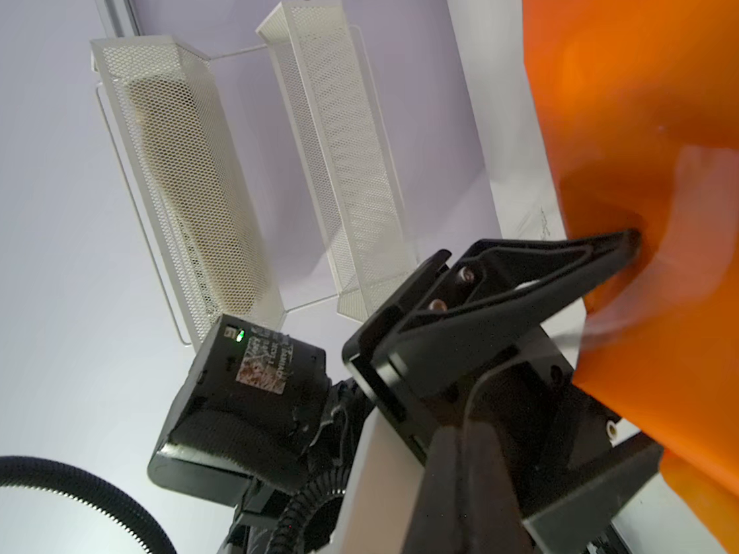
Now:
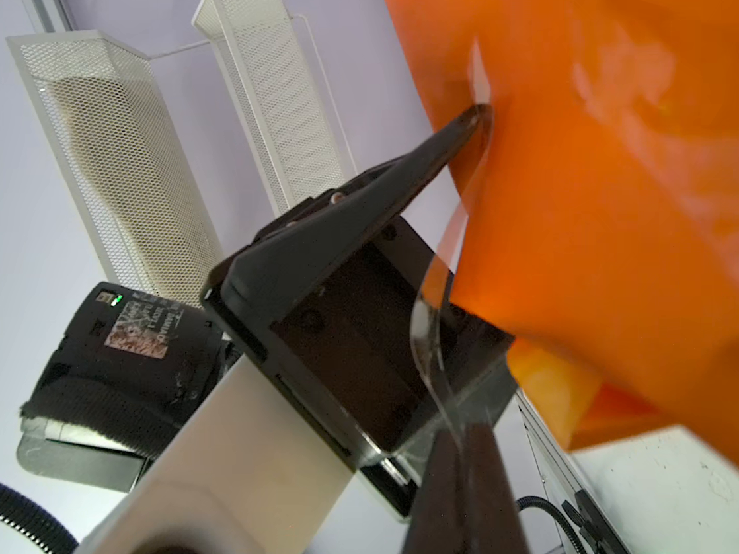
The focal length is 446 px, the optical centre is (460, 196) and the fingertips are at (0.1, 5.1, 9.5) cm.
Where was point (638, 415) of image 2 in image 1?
out of view
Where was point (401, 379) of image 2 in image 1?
[517, 444]
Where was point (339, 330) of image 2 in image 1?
[471, 401]
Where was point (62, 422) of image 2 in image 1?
[198, 449]
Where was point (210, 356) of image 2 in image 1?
[319, 391]
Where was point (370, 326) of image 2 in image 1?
[496, 399]
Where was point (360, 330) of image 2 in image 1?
[488, 402]
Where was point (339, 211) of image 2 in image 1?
[497, 314]
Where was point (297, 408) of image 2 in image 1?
[422, 462]
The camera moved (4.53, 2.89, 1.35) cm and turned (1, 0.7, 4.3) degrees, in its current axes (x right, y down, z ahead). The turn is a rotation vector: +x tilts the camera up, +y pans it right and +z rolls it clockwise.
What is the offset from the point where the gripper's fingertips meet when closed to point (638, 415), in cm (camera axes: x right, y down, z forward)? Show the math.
Same point in image 1: out of view, so can't triangulate
Depth ≈ 6.5 cm
Right of the camera ≈ 2.6 cm
Down from the camera ≈ 3.0 cm
Offset = (right, down, depth) − fingertips = (2.6, 3.0, 6.5) − (0.1, 5.1, 9.5) = (2.5, -2.1, -3.0) cm
Between the fingers? no
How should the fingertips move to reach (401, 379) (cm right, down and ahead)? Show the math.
Same point in image 1: (517, 444)
Lens distortion: small
With the camera's turn undone = (517, 444) rotated by (-1, -0.7, -4.3) degrees = (531, 449)
Shift in x = 531 − 401 = 130 px
Pixels from centre = 531 − 460 = 71 px
Depth = (focal length × move right − pixels from centre × move ahead) ÷ shift = (446 × 4.53 − 71 × 1.35) ÷ 130 = (2020.38 − 95.85) ÷ 130 = 1924.53 ÷ 130 = 14.8 cm
Right of the camera ≈ -2.0 cm
Down from the camera ≈ 5.7 cm
Offset = (right, down, depth) − fingertips = (-2.0, 5.7, 14.8) − (0.1, 5.1, 9.5) = (-2.1, 0.6, 5.3) cm
Between the fingers? no
